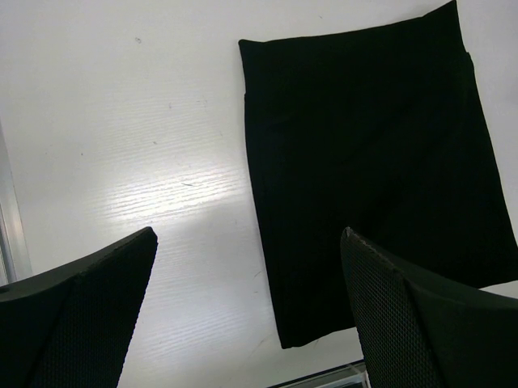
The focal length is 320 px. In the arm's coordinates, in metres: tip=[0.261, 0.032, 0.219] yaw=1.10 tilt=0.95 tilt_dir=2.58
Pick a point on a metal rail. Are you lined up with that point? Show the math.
Metal rail: pixel (10, 218)
Going straight down, the gripper lands at: (230, 223)
Error right in the image ≈ -0.229 m
Error up in the image ≈ 0.002 m
Image right, in the arm's axes = (cos(yaw), sin(yaw)) = (cos(1.10), sin(1.10)) = (0.454, 0.891)
Image up, in the arm's axes = (-sin(yaw), cos(yaw)) = (-0.891, 0.454)
Move = error right · image right + error up · image up = -0.229 · (0.454, 0.891) + 0.002 · (-0.891, 0.454) = (-0.106, -0.203) m
New position = tip + move = (0.261, 0.032) + (-0.106, -0.203) = (0.155, -0.171) m
Distance to move = √((-0.106)² + (-0.203)²) = 0.229 m
Lined up (within 0.02 m)? 0.229 ≥ 0.02, so no
